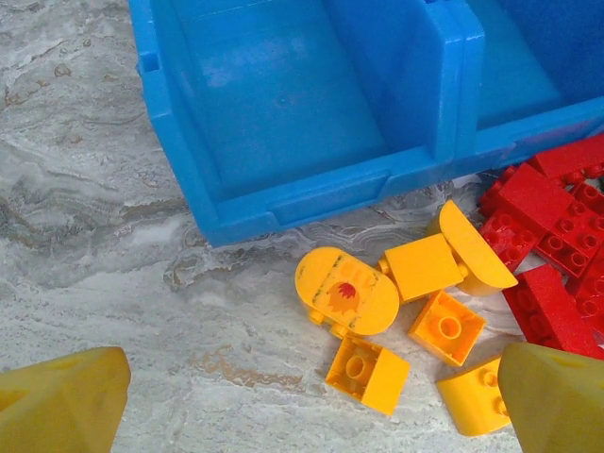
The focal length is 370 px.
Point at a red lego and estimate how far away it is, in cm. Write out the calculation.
Pixel: (542, 306)
Opposite edges: (526, 336), (575, 309)
Size in pixels = sqrt((575 - 526)**2 + (336 - 309)**2) = 56 px
Actual size ~ 3.4 cm
Distance = focal length * actual size / size in pixels = 370 * 3.4 / 56 = 22.5 cm
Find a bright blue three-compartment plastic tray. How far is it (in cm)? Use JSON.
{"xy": [298, 112], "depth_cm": 29.2}
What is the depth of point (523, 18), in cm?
30.5
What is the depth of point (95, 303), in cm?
24.5
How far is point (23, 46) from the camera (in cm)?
32.3
